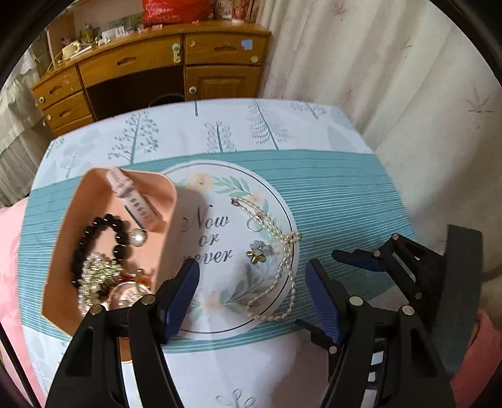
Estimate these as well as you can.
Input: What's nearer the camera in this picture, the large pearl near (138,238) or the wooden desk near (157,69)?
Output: The large pearl sits closer.
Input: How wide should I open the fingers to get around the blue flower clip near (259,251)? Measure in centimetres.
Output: 2.5 cm, roughly.
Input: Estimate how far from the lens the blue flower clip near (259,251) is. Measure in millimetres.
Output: About 197 mm from the camera.
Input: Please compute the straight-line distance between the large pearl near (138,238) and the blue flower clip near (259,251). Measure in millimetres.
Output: Straight line: 128 mm.
